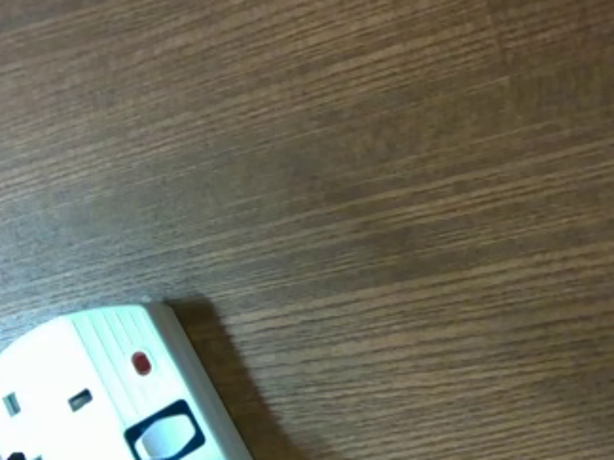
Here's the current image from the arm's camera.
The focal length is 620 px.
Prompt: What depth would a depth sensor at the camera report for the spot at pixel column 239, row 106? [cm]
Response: 21.1 cm.

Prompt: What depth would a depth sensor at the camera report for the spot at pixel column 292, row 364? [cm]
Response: 19.3 cm.

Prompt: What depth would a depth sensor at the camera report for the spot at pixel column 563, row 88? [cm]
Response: 18.1 cm.

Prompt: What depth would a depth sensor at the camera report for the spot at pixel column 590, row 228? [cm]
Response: 17.3 cm.

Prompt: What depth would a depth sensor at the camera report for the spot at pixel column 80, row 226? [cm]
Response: 22.3 cm.

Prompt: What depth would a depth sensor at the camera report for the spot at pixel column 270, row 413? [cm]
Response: 19.3 cm.

